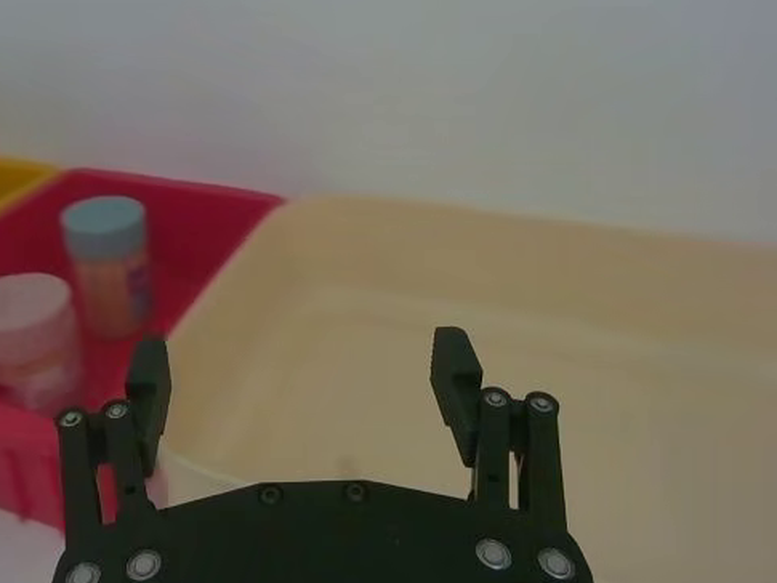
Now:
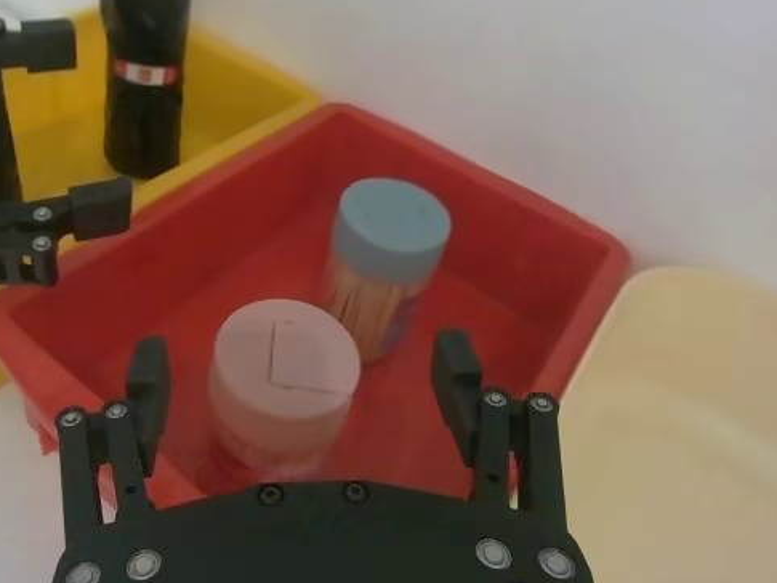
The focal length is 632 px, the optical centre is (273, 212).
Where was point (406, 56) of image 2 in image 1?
[110, 124]
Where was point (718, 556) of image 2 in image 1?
[384, 368]
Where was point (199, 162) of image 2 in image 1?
out of view
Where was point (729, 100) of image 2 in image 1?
[300, 86]
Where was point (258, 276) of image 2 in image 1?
hidden
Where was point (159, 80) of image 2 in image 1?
out of view
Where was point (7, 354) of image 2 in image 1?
out of view
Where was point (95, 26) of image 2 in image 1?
out of view
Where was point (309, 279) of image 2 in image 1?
[78, 298]
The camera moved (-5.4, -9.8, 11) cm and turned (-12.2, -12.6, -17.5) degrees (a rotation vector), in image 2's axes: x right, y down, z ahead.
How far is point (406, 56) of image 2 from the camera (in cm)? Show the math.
Match in image 1: (110, 124)
Lens distortion: small
Without the rotation = (110, 124) rotated by (12.2, 12.6, 17.5) degrees = (301, -40)
Parallax in x = 301 − 406 = -105 px
Pixels from centre = 301 − 273 = 28 px
Depth = (focal length × move right − pixels from centre × move ahead) ÷ parallax = (632 × (-5.4) − 28 × 11) ÷ (-105) = (-3412.8 − 308) ÷ (-105) = -3720.8 ÷ (-105) = 35.4 cm
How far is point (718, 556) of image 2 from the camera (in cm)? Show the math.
Match in image 1: (384, 368)
Lens distortion: small
Without the rotation = (384, 368) rotated by (12.2, 12.6, 17.5) degrees = (493, 285)
Parallax in y = 285 − 556 = -271 px
Pixels from centre = 285 − 212 = 73 px
Depth = (focal length × move down − pixels from centre × move ahead) ÷ parallax = (632 × (-9.8) − 73 × 11) ÷ (-271) = (-6193.6 − 803) ÷ (-271) = -6996.6 ÷ (-271) = 25.8 cm
